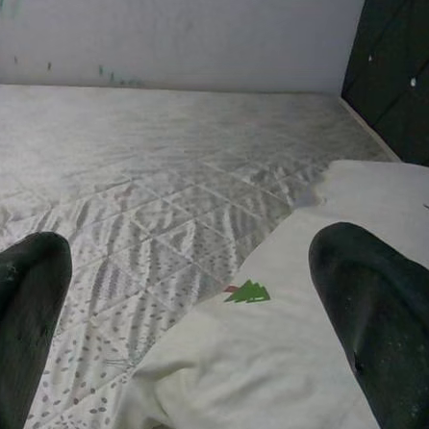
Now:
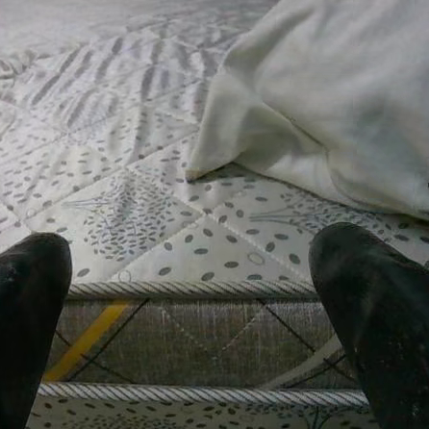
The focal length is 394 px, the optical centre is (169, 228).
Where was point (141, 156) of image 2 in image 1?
[76, 400]
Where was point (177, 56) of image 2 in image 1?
[130, 245]
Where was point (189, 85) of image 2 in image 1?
[132, 296]
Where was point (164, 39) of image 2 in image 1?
[124, 214]
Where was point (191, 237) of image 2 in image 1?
out of view
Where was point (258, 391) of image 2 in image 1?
out of view
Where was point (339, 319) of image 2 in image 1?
on the gripper
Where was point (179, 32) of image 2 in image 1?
[138, 205]
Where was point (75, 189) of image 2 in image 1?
out of view
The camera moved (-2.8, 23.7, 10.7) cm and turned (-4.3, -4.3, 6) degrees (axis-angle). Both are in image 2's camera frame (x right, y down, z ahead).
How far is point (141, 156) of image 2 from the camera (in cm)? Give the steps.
In image 1: (76, 400)
Lens distortion: small
Corrected for the turn = (76, 400) rotated by (4.3, 4.3, -6) degrees = (125, 371)
Shift in y = 371 - 156 = 215 px
Pixels from centre = 371 - 228 = 143 px
Depth = (focal length * move down - pixels from centre * move ahead) / shift = (394 * 23.7 - 143 * 10.7) / 215 = (9337.8 - 1530.1) / 215 = 7807.7 / 215 = 36.3 cm
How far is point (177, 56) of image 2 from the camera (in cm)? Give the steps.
In image 1: (130, 245)
Lens distortion: small
Corrected for the turn = (130, 245) rotated by (4.3, 4.3, -6) degrees = (160, 218)
Shift in y = 218 - 56 = 162 px
Pixels from centre = 218 - 228 = -10 px
Depth = (focal length * move down - pixels from centre * move ahead) / shift = (394 * 23.7 - (-10) * 10.7) / 162 = (9337.8 - (-107)) / 162 = 9444.8 / 162 = 58.3 cm
